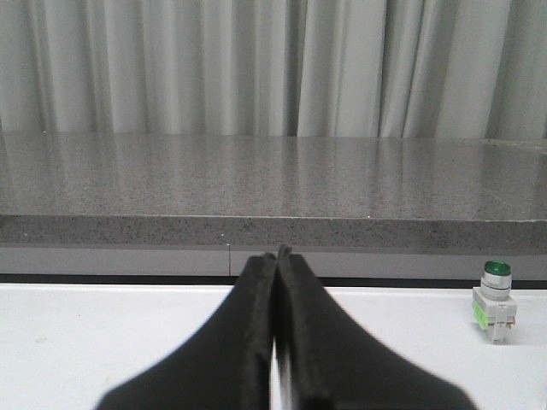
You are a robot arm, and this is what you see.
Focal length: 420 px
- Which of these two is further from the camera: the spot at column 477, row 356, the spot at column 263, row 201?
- the spot at column 263, row 201
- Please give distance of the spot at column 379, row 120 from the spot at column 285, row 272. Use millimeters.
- 1090mm
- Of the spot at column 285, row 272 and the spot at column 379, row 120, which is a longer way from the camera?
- the spot at column 379, row 120
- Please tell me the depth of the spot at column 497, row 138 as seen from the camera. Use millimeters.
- 1188mm
